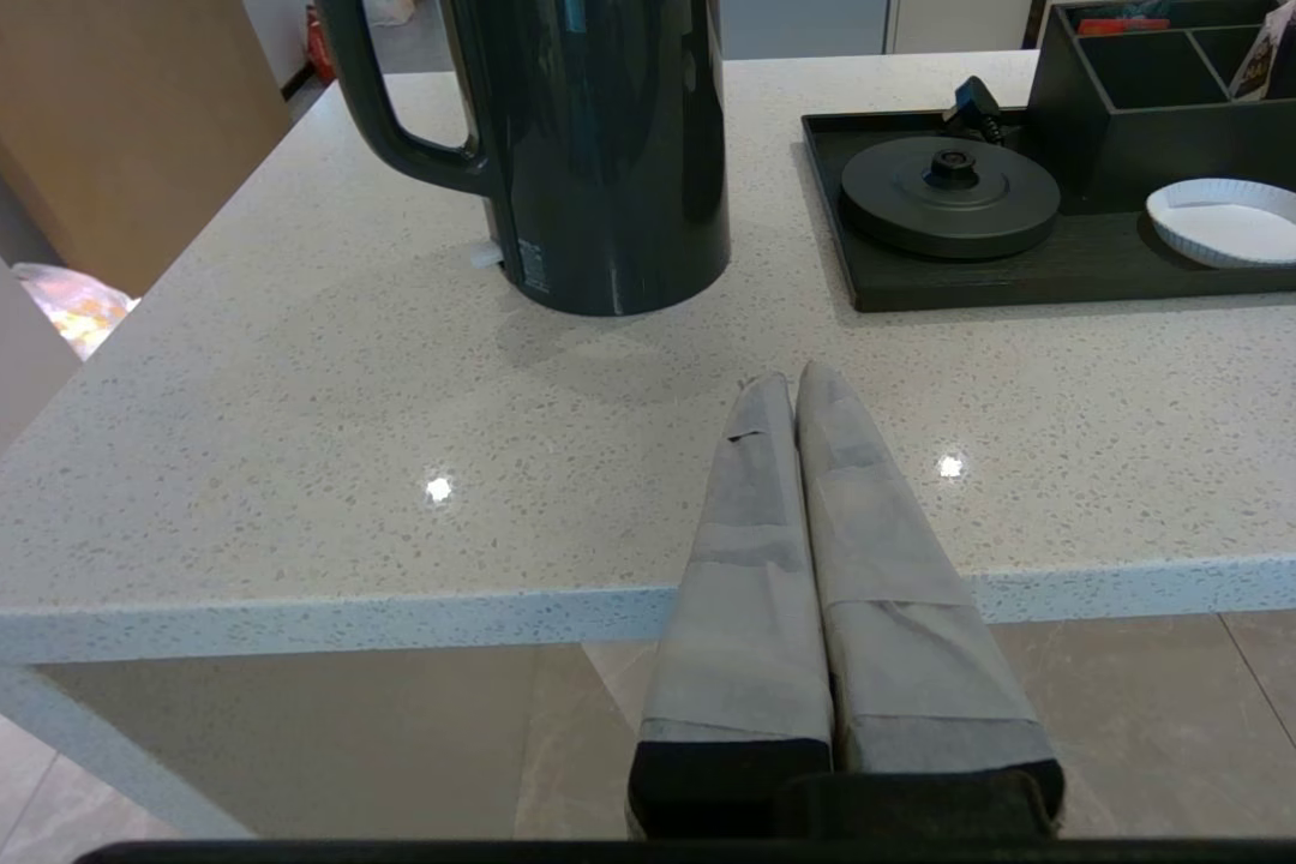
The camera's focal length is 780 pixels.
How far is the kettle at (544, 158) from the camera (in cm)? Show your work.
Actual size ~ 16.8 cm
Opposite edges: (381, 158), (725, 158)
Size in the image = 725 - 381 = 344 px
Distance = focal length * actual size / size in the image = 780 * 16.8 / 344 = 38.1 cm
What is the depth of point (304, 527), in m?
0.340
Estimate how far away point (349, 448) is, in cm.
37.4
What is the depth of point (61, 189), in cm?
143.3
